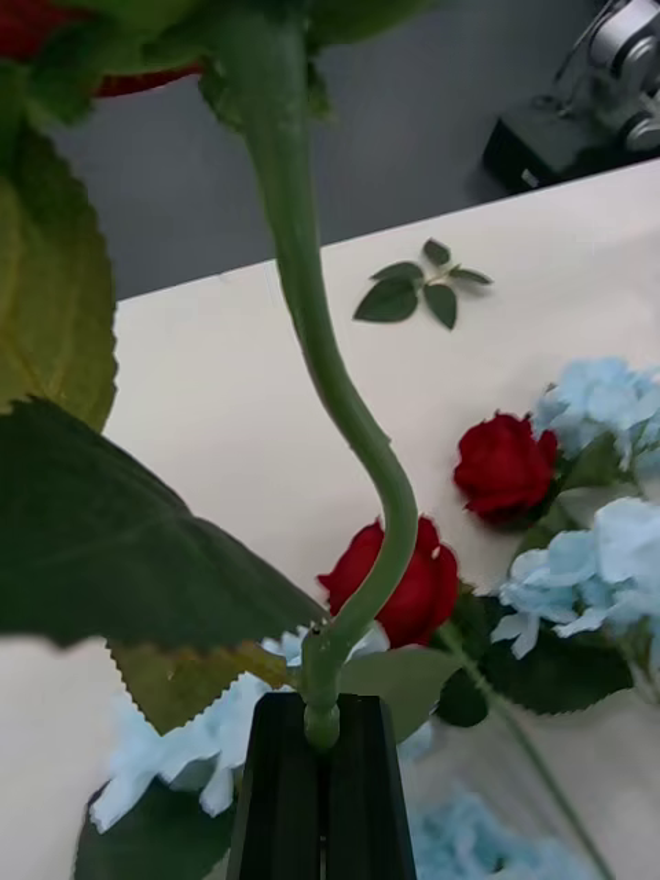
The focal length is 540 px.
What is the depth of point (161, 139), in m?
1.92
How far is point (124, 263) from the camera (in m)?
1.57
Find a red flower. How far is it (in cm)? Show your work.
Pixel: (502, 469)
Endpoints: (496, 522), (512, 416)
Span in pixels = √((512 − 496)² + (522 − 416)²) = 107 px
Physical span ≈ 8.1 cm
Distance = focal length × physical span ÷ span in pixels = 540 × 8.1 ÷ 107 = 40.9 cm
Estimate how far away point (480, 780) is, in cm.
31.5
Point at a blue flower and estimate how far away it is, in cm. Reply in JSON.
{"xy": [585, 402], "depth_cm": 39.1}
